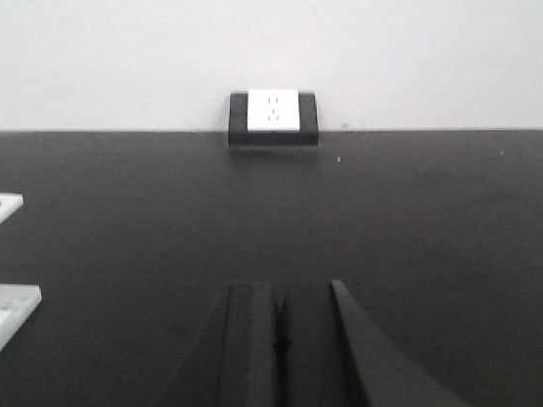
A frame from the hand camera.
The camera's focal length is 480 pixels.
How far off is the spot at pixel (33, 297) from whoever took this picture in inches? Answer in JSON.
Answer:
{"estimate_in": 15.5}
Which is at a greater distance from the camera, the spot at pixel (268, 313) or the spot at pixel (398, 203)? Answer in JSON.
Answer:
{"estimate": "spot at pixel (398, 203)"}
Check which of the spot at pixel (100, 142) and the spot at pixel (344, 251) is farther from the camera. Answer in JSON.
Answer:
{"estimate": "spot at pixel (100, 142)"}
